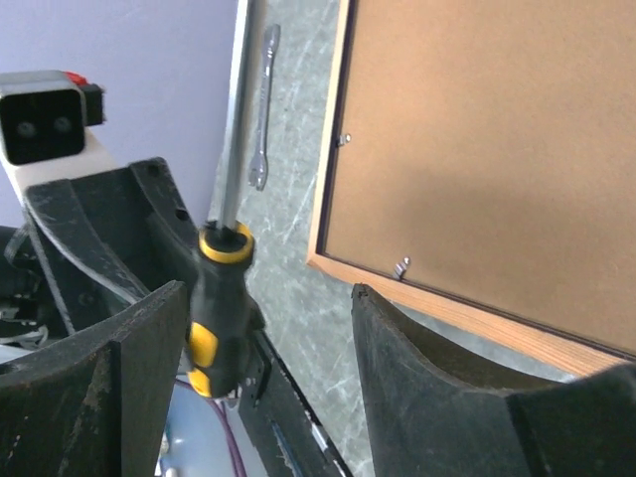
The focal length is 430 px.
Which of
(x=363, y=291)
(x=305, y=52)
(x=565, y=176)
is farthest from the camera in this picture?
(x=305, y=52)

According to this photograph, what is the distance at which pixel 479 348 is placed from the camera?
275 millimetres

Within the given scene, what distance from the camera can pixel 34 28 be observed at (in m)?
0.58

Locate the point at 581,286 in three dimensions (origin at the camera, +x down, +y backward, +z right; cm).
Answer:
(2.3, -21.8, 12.7)

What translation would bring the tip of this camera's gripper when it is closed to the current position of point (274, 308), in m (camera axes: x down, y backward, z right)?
(0.067, -0.375, -0.036)

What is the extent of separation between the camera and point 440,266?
295mm

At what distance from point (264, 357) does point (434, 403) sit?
485 mm

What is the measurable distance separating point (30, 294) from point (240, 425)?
1.274 feet

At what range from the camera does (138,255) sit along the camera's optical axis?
223 millimetres

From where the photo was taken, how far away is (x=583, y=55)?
224 mm

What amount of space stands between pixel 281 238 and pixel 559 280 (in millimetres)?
339

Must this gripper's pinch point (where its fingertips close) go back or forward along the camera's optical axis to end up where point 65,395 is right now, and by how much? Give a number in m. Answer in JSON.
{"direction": "back", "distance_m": 0.085}

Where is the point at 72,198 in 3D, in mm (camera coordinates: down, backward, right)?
(-20, -204, -122)

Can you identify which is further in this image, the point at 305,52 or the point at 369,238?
the point at 305,52

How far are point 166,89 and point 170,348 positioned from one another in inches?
26.04

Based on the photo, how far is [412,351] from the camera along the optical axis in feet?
0.28

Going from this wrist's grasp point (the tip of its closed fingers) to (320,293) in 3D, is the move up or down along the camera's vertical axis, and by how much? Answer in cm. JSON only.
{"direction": "down", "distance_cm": 3.8}

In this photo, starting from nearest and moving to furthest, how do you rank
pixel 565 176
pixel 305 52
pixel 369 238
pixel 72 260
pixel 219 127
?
pixel 72 260
pixel 565 176
pixel 369 238
pixel 305 52
pixel 219 127

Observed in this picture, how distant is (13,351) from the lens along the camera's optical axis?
0.33 m

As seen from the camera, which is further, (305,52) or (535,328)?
(305,52)

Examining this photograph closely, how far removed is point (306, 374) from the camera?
0.45 metres

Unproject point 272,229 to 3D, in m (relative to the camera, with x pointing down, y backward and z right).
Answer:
(-0.012, -0.541, -0.058)

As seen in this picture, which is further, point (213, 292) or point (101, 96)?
point (101, 96)

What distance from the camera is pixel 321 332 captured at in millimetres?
431

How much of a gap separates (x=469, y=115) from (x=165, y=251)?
0.21m

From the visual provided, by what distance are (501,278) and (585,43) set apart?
5.04 inches

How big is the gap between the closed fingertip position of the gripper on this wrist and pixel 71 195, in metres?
0.13
